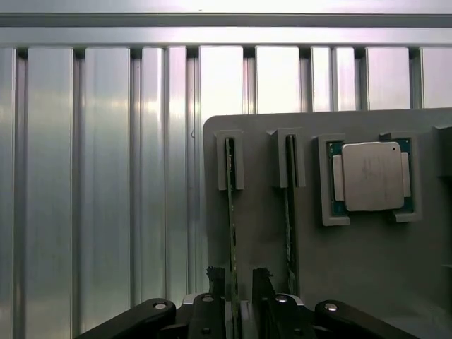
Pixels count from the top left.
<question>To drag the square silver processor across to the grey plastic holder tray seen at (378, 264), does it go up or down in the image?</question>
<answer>down</answer>
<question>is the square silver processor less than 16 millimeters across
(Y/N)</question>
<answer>N</answer>
